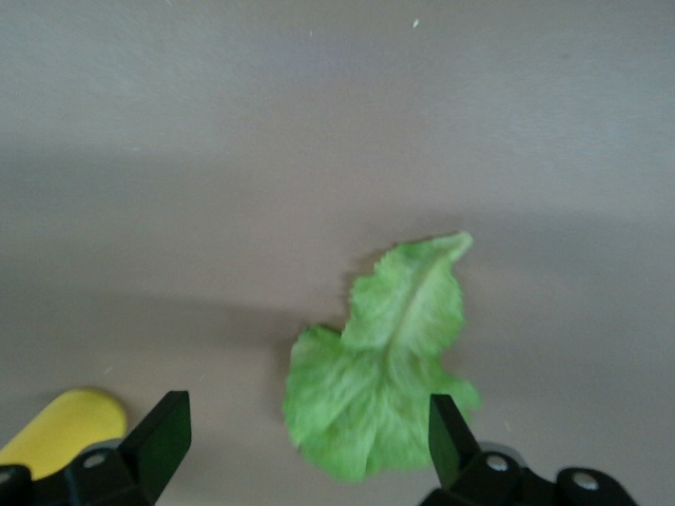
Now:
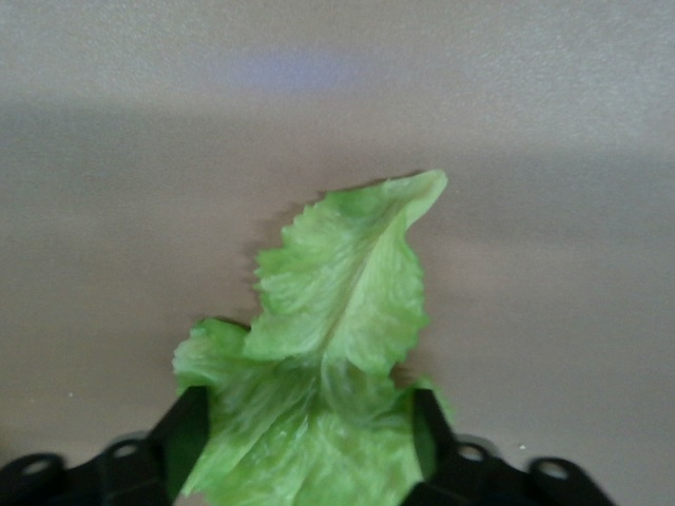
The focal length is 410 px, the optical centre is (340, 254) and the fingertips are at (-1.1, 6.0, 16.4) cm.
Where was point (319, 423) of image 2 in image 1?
[384, 396]
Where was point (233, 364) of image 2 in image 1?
[330, 354]
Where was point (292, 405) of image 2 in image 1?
[368, 383]
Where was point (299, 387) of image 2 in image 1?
[373, 369]
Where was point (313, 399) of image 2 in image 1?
[380, 380]
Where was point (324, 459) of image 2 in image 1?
[389, 420]
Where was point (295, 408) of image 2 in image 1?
[370, 386]
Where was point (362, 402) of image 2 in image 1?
[416, 378]
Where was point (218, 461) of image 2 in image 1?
[318, 419]
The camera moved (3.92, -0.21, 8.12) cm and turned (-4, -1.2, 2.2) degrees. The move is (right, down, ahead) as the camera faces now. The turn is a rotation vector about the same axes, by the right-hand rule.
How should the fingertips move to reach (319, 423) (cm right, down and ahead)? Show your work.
In image 1: (384, 396)
Lens distortion: small
Corrected for the turn = (384, 396) rotated by (4, 1.2, -2.2) degrees = (396, 363)
Parallax in x = 396 − 319 = 77 px
Pixels from centre = 396 − 340 = 56 px
Depth = (focal length × move right − pixels from centre × move ahead) / parallax = (410 × 3.92 − 56 × 8.12) / 77 = (1607.2 − 454.72) / 77 = 1152.48 / 77 = 15.0 cm
Right of the camera = (x − centre x) × depth / focal length = (319 − 340) × 15.0 / 410 = -0.8 cm
Down from the camera = (y − centre y) × depth / focal length = (423 − 254) × 15.0 / 410 = 6.2 cm
Offset = (right, down, depth) − fingertips = (-0.8, 6.2, 15.0) − (-1.1, 6.0, 16.4) = (0.3, 0.2, -1.4) cm
Between the fingers? yes
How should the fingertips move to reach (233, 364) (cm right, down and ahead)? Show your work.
In image 1: (330, 354)
Lens distortion: small
Corrected for the turn = (330, 354) rotated by (4, 1.2, -2.2) degrees = (342, 324)
Parallax in x = 342 − 233 = 109 px
Pixels from centre = 342 − 340 = 2 px
Depth = (focal length × move right − pixels from centre × move ahead) / parallax = (410 × 3.92 − 2 × 8.12) / 109 = (1607.2 − 16.24) / 109 = 1590.96 / 109 = 14.6 cm
Right of the camera = (x − centre x) × depth / focal length = (233 − 340) × 14.6 / 410 = -3.8 cm
Down from the camera = (y − centre y) × depth / focal length = (364 − 254) × 14.6 / 410 = 3.9 cm
Offset = (right, down, depth) − fingertips = (-3.8, 3.9, 14.6) − (-1.1, 6.0, 16.4) = (-2.7, -2.1, -1.8) cm
Between the fingers? no
